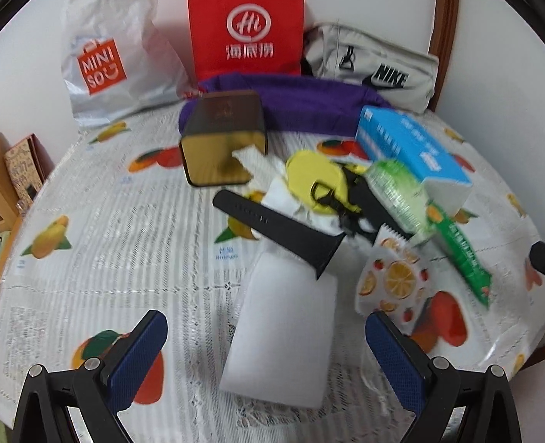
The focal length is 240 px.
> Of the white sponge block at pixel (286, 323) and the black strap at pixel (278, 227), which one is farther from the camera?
the black strap
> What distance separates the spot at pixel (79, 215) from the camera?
about 20.7 cm
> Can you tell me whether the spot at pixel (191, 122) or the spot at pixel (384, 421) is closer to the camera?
the spot at pixel (384, 421)
